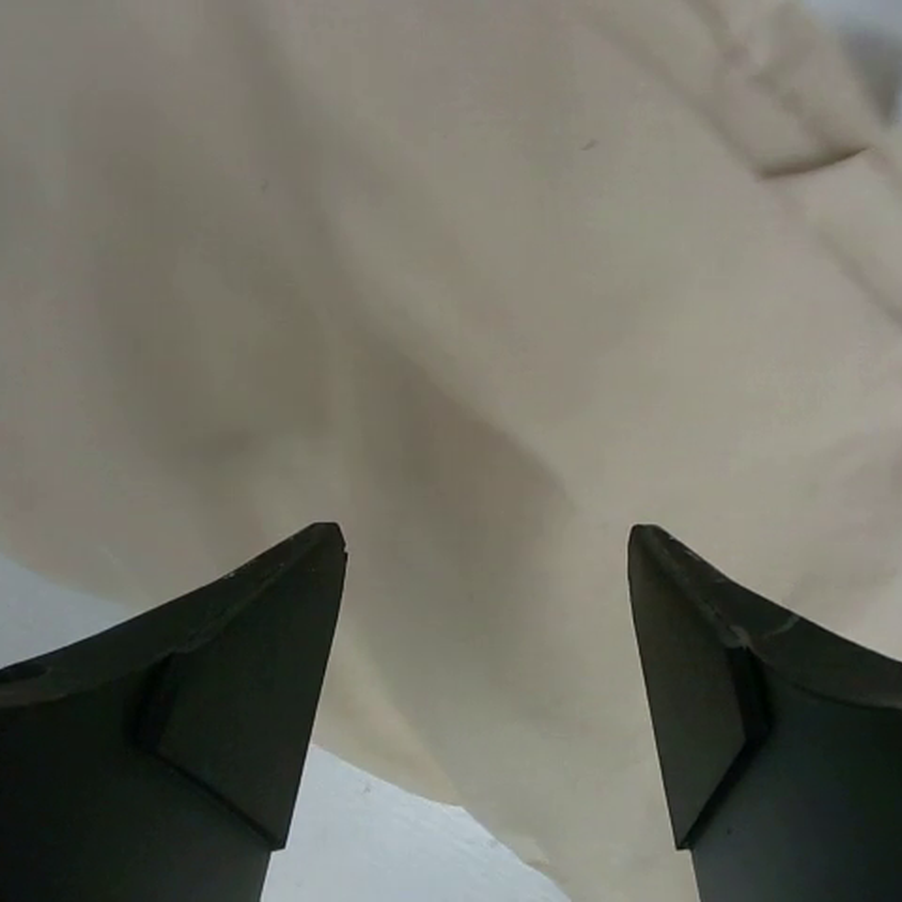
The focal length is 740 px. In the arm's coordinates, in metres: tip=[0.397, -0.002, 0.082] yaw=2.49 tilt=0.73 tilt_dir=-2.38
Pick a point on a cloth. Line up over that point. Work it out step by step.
Cloth: pixel (483, 282)
Going straight down, the gripper lands at: (469, 475)
Error right in the picture ~ 0.005 m
Error up in the picture ~ 0.056 m
Picture right, in the arm's axes = (cos(yaw), sin(yaw)) = (cos(2.49), sin(2.49)) = (-0.795, 0.606)
Picture up, in the arm's axes = (-sin(yaw), cos(yaw)) = (-0.606, -0.795)
Move = error right * picture right + error up * picture up = 0.005 * (-0.795, 0.606) + 0.056 * (-0.606, -0.795) = (-0.038, -0.041) m
New position = tip + move = (0.397, -0.002) + (-0.038, -0.041) = (0.359, -0.043) m
Distance to move = sqrt((-0.038)**2 + (-0.041)**2) = 0.056 m
Lined up already (within 0.02 m)? 0.056 >= 0.02, so no
